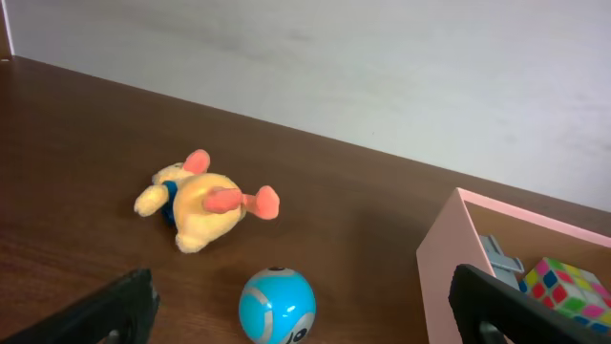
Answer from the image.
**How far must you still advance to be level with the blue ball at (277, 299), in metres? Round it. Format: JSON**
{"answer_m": 0.08}

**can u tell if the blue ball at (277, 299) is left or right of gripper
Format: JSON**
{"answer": "left"}

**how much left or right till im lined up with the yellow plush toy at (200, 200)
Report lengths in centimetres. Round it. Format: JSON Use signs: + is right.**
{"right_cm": -9}

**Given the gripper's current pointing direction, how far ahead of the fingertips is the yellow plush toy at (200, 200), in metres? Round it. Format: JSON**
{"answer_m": 0.17}

